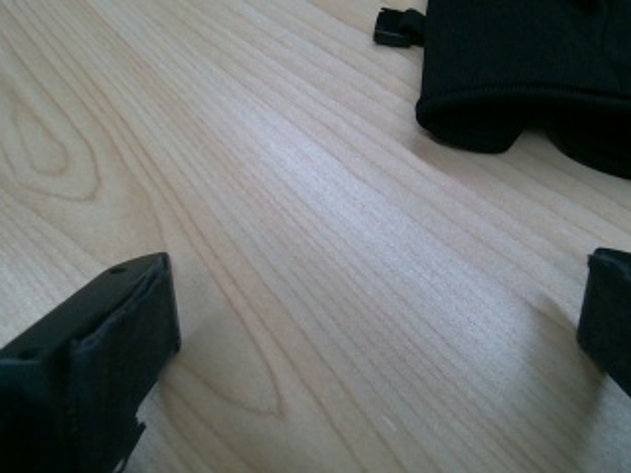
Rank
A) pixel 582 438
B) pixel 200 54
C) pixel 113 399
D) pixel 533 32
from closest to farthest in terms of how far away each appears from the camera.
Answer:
pixel 113 399
pixel 582 438
pixel 533 32
pixel 200 54

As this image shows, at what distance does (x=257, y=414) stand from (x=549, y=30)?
0.12 metres

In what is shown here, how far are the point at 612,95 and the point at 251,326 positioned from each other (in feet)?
0.34

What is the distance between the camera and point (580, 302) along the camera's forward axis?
10.0cm

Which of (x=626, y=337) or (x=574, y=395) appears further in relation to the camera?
(x=574, y=395)

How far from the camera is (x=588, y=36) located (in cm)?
11.6

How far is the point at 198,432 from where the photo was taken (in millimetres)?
91

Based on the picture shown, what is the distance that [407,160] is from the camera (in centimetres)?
12.0

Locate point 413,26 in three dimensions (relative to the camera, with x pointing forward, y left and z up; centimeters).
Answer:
(13.8, -3.2, 6.9)

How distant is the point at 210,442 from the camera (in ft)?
0.29

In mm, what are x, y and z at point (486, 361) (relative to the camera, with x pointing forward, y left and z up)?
(97, -40, -29)

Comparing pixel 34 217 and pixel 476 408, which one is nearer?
pixel 476 408

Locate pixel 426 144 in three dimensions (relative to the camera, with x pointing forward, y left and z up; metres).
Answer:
(0.122, -0.032, 0.027)

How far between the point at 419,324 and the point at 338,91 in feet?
0.25

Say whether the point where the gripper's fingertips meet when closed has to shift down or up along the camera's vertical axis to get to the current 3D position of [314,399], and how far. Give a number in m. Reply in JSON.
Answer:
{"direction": "down", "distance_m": 0.029}

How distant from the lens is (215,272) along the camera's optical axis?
107 mm

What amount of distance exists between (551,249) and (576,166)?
2.9 centimetres

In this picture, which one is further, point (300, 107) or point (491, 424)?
point (300, 107)

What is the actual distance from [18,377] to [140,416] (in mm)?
45

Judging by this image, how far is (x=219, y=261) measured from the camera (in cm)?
10.9

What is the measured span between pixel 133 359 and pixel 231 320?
0.109 ft

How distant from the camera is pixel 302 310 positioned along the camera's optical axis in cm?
10.2

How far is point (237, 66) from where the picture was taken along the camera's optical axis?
14.0 cm

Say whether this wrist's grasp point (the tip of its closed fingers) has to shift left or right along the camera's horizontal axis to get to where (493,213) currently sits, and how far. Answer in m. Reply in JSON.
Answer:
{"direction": "right", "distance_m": 0.032}

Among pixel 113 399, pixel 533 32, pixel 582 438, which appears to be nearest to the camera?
pixel 113 399

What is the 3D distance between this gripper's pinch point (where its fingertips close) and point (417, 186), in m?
0.02

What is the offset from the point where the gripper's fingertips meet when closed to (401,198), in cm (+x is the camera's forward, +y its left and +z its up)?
(0.3, -0.8, 1.7)
